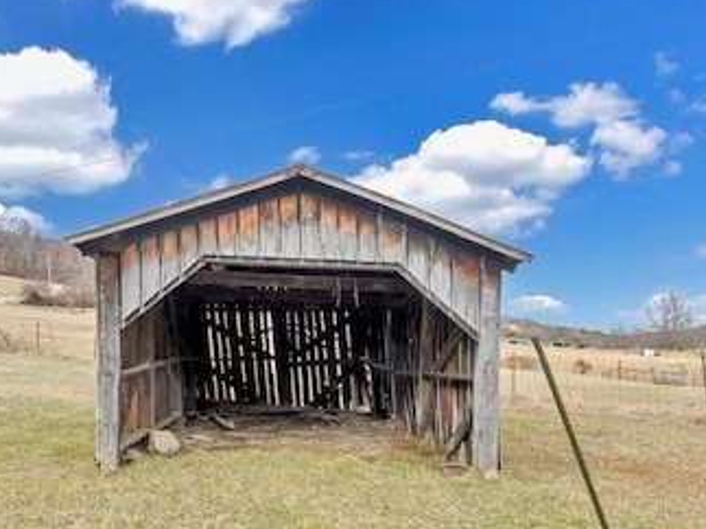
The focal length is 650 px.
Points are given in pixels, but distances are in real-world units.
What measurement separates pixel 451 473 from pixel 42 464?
4944 mm

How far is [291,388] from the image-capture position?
42.1ft

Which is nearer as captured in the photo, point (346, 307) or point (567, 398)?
point (346, 307)

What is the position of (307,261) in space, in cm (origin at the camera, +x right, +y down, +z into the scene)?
(-59, -2, 799)

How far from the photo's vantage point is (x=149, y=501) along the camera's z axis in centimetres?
607

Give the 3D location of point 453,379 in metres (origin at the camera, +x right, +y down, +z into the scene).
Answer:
(1.35, 1.59, 8.88)

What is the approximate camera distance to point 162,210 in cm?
764

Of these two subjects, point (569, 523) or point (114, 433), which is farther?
point (114, 433)

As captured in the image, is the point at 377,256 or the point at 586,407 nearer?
the point at 377,256

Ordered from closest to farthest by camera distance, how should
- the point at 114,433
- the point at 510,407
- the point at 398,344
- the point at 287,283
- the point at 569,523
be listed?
1. the point at 569,523
2. the point at 114,433
3. the point at 287,283
4. the point at 398,344
5. the point at 510,407

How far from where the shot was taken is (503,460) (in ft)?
29.0

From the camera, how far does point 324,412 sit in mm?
12184

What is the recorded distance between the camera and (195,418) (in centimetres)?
1117

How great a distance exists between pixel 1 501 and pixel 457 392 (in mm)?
5727

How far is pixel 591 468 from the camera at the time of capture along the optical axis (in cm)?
847

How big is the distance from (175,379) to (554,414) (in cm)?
792

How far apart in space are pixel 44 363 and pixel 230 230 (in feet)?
58.8

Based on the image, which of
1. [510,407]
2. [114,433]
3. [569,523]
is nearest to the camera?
[569,523]

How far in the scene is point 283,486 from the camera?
6806 millimetres

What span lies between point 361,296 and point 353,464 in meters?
3.60

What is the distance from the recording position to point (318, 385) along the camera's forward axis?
12816mm

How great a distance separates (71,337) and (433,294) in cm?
2936

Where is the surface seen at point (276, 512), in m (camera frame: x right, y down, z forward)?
(-0.73, 2.33, 5.86)
